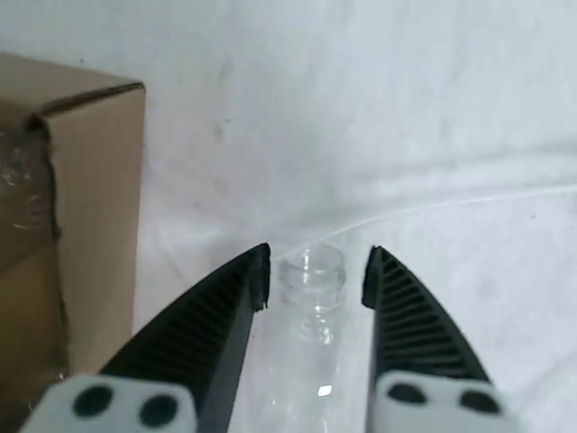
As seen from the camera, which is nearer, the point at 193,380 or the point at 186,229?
the point at 193,380

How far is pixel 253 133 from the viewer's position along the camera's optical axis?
0.150 m

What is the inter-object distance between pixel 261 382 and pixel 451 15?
0.556 ft

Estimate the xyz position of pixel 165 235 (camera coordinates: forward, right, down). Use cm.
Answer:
(16.5, -5.3, 0.8)

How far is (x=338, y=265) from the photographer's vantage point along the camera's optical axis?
170 millimetres

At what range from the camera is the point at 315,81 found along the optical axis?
0.466 feet

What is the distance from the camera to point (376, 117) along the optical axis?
0.147 m

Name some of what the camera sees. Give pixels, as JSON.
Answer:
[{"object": "thin clear tube", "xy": [433, 207]}, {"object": "box wall", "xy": [90, 216]}]

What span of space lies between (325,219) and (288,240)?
1.7cm

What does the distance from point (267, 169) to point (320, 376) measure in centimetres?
10.2

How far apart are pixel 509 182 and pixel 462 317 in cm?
6.2

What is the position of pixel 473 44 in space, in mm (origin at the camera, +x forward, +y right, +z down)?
(136, 60, -58)

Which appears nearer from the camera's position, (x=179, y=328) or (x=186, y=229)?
(x=179, y=328)

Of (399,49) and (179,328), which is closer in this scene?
(179,328)

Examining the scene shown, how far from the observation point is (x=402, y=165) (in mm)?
153

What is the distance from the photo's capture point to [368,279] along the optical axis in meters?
0.126

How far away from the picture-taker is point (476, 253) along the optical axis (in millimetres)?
167

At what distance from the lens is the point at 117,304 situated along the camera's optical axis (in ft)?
0.513
